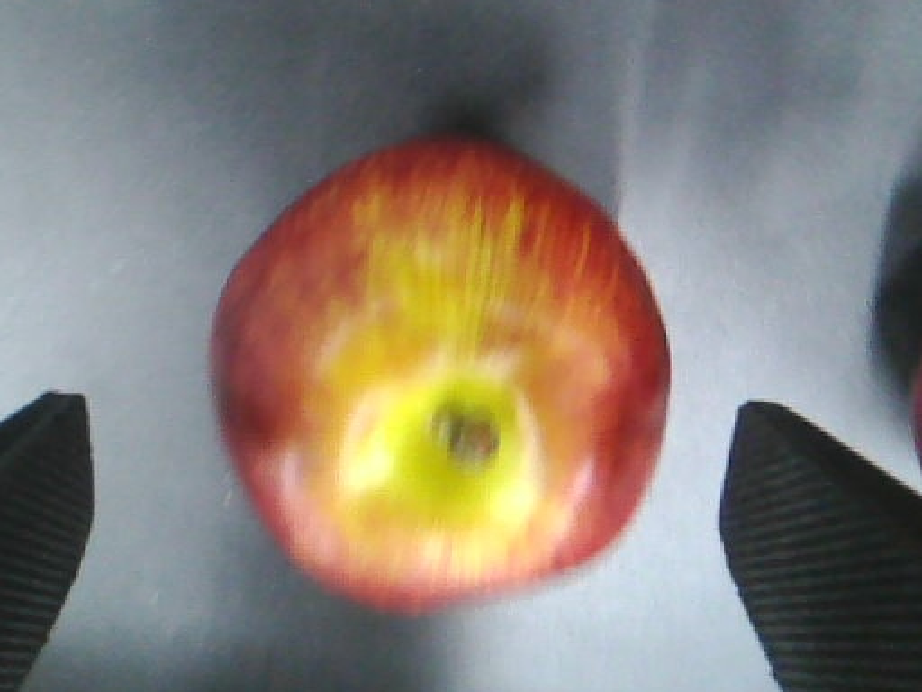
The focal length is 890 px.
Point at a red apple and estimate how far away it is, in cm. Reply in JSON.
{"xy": [440, 359], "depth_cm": 12.7}
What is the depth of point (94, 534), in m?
0.24
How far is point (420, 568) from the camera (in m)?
0.14
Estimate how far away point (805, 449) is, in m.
0.10
